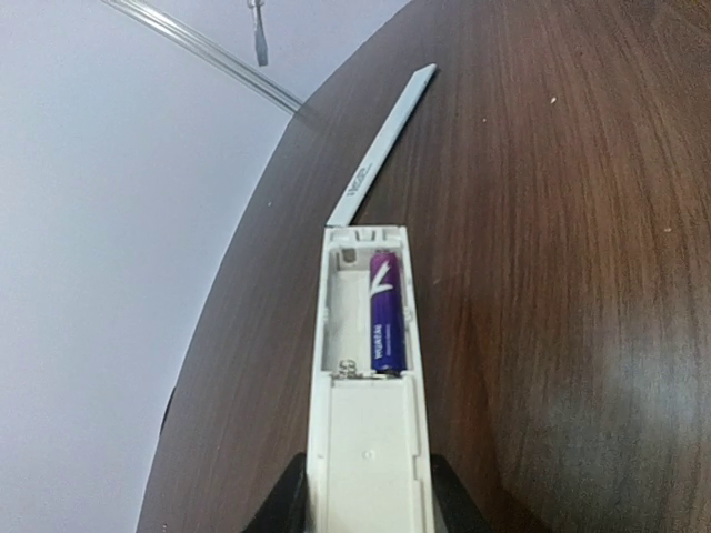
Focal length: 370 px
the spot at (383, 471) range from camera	7.7 centimeters.
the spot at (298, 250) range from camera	30.6 centimeters.
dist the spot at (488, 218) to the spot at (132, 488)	60.1 centimeters.
